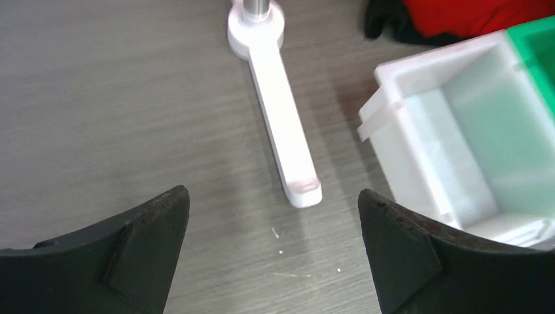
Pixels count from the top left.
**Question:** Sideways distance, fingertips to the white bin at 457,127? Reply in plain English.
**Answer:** Estimate: 193 mm to the right.

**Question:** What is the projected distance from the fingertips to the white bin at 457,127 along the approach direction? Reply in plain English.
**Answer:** 133 mm.

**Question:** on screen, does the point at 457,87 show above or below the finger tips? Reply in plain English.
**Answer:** The point at 457,87 appears above the finger tips in the picture.

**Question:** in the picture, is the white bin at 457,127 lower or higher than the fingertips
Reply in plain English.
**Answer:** In the picture, the white bin at 457,127 appears higher than the fingertips.

